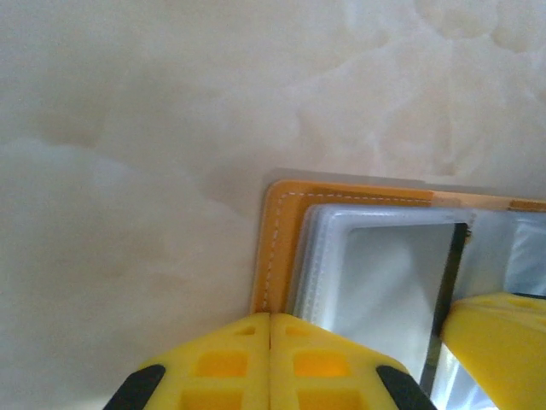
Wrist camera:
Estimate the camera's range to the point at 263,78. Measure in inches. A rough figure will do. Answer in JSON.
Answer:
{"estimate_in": 3}
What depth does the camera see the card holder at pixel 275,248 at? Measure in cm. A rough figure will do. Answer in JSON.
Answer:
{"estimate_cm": 9}
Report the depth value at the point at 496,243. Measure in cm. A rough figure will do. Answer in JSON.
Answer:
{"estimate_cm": 13}
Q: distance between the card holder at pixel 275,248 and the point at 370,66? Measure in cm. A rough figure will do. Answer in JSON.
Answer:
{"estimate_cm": 6}
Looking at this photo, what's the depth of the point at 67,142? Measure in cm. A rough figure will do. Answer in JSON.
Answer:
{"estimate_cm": 7}
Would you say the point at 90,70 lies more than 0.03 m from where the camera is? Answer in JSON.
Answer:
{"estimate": true}
